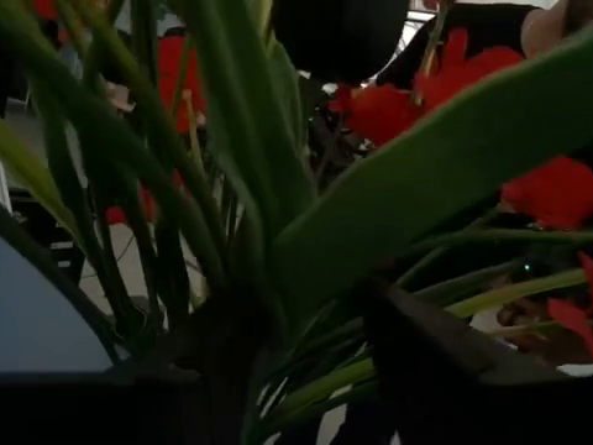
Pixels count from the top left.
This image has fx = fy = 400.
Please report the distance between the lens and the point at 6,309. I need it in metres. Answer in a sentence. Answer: Seen from the camera, the point at 6,309 lies at a depth of 0.428 m.
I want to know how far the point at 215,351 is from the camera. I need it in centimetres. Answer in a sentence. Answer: Along the camera's viewing axis, the point at 215,351 is 6.6 cm out.
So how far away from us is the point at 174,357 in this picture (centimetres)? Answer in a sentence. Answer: The point at 174,357 sits 6.1 cm from the camera.
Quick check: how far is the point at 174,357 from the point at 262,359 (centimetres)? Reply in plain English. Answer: Straight-line distance, the point at 174,357 to the point at 262,359: 3.8 cm.
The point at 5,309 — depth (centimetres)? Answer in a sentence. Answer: Seen from the camera, the point at 5,309 lies at a depth of 42.8 cm.
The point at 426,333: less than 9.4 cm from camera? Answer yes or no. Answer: yes
